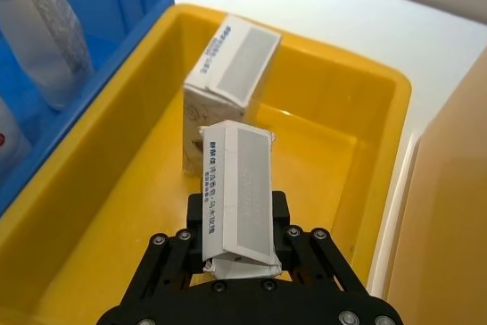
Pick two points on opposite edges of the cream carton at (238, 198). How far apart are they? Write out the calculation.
True span ≈ 2.9 cm
Edge pixels: (203, 201), (271, 197)
Span in the image = sqrt((271 - 203)^2 + (201 - 197)^2) = 68 px
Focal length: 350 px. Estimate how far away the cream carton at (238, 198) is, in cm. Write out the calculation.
Distance = focal length * true span / span in the image = 350 * 2.9 / 68 = 14.9 cm
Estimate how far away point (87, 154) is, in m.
0.211
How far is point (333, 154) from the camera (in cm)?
27.5
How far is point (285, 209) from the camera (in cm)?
16.1
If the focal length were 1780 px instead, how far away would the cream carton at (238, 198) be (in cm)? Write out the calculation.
Distance = focal length * true span / span in the image = 1780 * 2.9 / 68 = 75.9 cm
